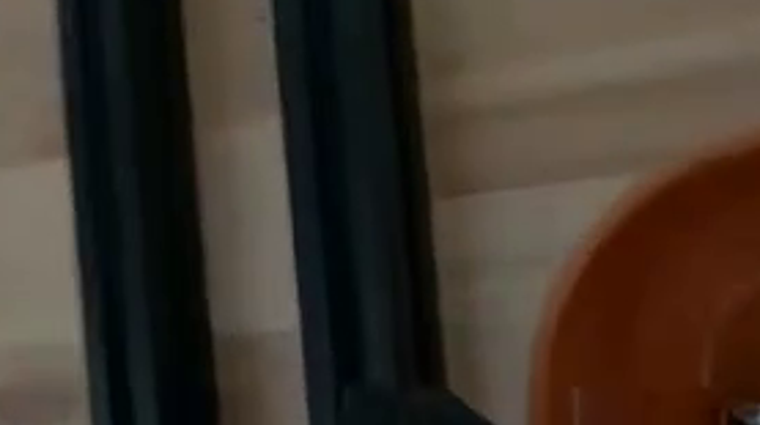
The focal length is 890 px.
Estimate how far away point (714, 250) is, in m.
0.14
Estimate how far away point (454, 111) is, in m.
0.17
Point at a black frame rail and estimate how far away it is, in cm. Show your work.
Position in the image: (133, 152)
Edge pixels: (75, 197), (195, 187)
Size in the image = √((195 − 75)² + (197 − 187)²) = 120 px
Actual size ≈ 2.6 cm
Distance = focal length × actual size ÷ size in the image = 890 × 2.6 ÷ 120 = 19.3 cm
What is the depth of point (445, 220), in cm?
17.2
